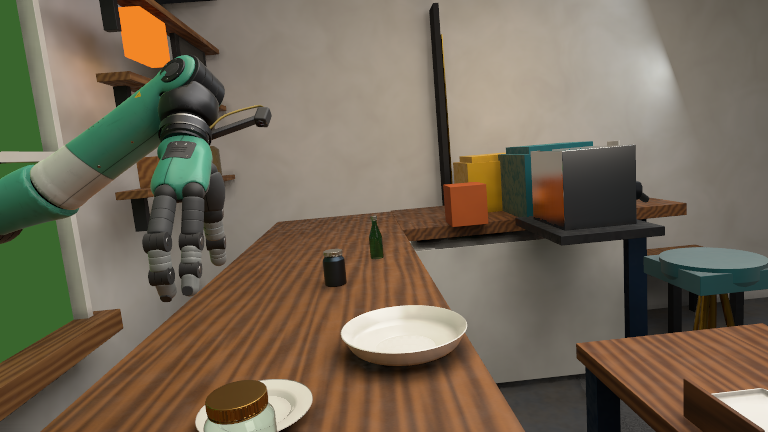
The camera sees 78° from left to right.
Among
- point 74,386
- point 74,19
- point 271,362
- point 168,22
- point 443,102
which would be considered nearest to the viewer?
point 271,362

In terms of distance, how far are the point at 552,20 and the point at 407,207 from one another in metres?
1.758

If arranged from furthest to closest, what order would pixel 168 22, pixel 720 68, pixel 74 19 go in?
pixel 720 68 → pixel 168 22 → pixel 74 19

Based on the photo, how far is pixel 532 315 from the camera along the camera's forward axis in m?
2.767

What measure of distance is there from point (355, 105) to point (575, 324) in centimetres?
211.1

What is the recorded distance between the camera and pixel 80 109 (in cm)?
225.4

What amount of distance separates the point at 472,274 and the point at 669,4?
2667 mm

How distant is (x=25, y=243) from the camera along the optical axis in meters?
1.707

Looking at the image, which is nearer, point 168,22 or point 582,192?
point 582,192

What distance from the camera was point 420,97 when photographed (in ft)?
11.641

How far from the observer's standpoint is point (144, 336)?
268.0 centimetres

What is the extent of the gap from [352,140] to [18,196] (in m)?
2.972

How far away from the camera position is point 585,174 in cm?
201.0

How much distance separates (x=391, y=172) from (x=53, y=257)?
89.24 inches

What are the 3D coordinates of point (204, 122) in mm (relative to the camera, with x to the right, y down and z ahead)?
(-237, -124, 628)

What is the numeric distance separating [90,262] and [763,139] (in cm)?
470.0

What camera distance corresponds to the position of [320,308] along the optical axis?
4.608ft

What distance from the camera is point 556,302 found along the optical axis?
2.765 m

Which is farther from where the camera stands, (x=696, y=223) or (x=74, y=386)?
(x=696, y=223)

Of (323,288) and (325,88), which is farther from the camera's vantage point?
(325,88)

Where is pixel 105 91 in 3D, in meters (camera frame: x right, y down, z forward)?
(-1.466, -0.655, 2.500)

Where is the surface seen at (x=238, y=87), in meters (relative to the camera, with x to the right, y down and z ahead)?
(-1.060, -0.936, 3.461)

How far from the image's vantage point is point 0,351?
1547 millimetres
